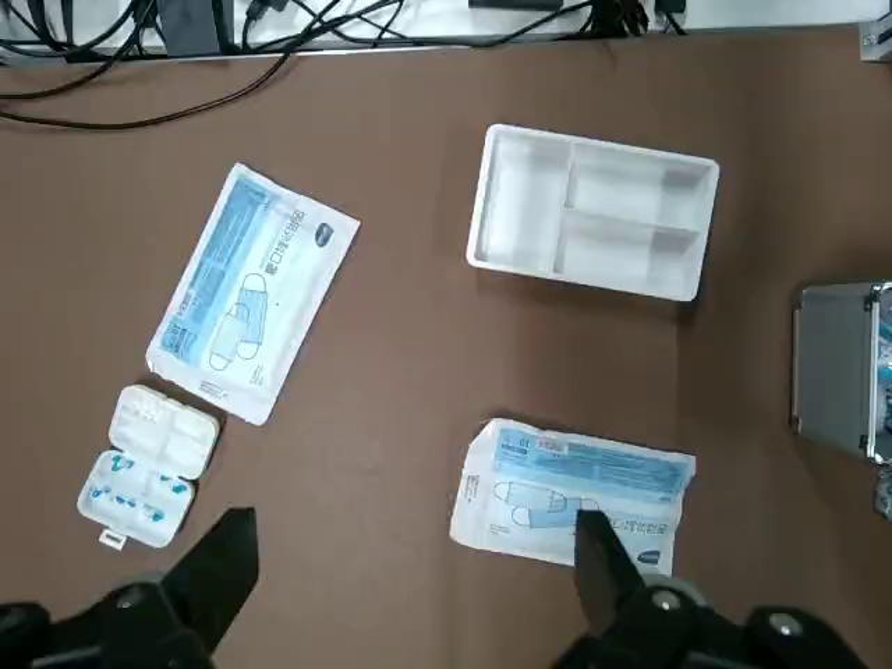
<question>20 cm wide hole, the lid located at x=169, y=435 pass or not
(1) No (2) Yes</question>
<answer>2</answer>
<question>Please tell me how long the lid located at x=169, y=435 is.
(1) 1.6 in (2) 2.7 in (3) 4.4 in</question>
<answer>3</answer>
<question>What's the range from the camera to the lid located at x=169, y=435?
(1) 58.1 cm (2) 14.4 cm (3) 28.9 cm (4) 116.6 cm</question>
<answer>1</answer>
